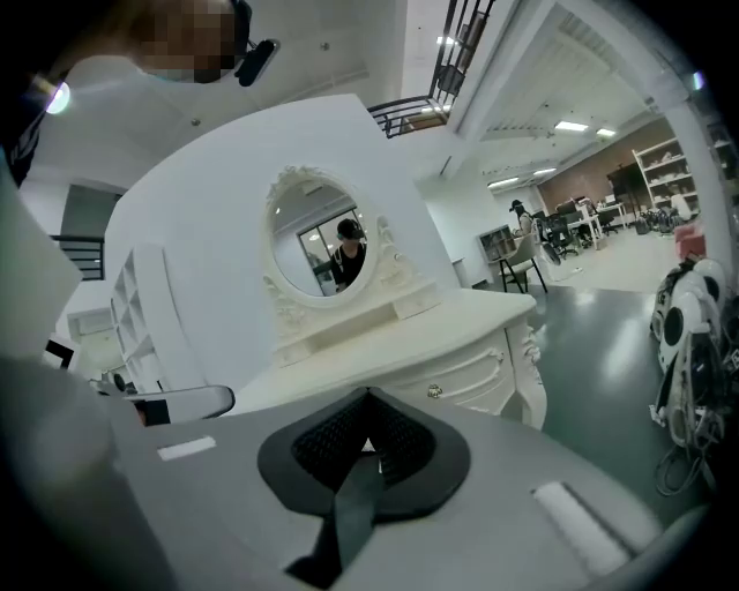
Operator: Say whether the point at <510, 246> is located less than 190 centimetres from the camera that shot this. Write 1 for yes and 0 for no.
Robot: 0
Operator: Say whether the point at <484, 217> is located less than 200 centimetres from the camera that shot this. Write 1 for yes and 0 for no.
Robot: 0
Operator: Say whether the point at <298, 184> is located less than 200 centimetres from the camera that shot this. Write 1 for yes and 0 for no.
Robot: 1
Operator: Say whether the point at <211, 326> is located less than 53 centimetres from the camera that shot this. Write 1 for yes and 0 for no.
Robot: 0
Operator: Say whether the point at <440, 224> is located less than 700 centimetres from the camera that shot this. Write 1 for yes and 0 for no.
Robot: 1
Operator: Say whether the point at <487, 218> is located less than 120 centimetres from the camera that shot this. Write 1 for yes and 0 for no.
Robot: 0
